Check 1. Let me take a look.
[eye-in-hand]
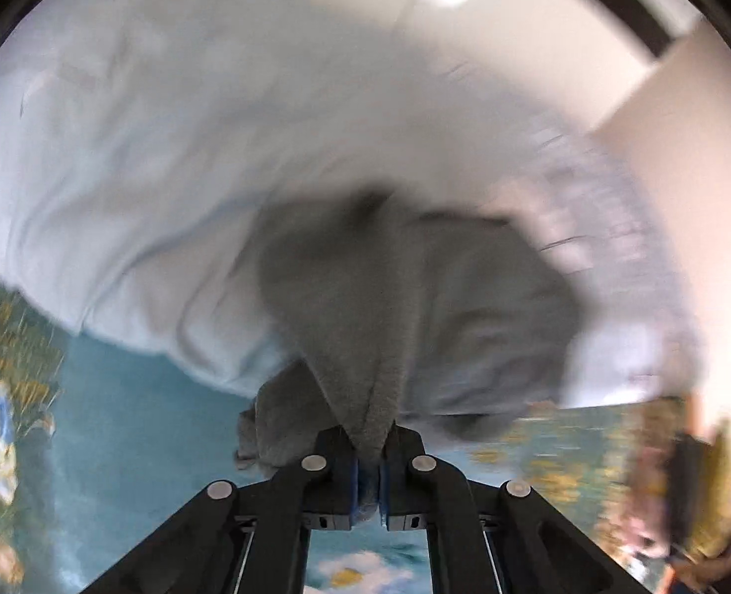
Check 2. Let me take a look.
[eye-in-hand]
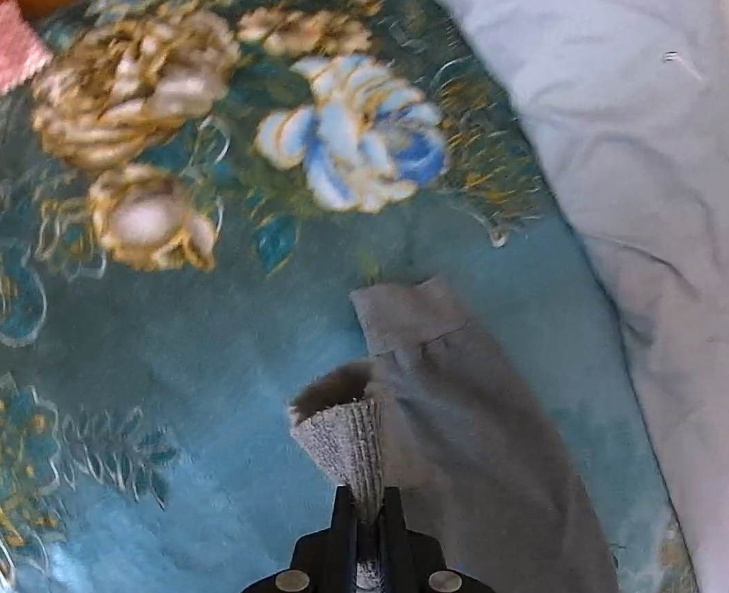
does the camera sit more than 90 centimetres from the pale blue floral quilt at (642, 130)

nope

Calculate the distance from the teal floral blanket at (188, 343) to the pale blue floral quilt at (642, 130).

54.7 centimetres

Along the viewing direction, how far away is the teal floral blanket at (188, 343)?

29.3 centimetres

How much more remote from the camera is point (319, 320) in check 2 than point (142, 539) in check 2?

9.7 centimetres

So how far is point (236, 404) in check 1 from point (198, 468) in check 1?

8.1 centimetres

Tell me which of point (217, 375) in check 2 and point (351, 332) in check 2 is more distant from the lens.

point (351, 332) in check 2

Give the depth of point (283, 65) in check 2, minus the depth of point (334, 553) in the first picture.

16.3 centimetres

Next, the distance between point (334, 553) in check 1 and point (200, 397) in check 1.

21.1 centimetres

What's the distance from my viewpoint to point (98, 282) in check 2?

27.7 centimetres

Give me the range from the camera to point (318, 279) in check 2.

34.4 centimetres

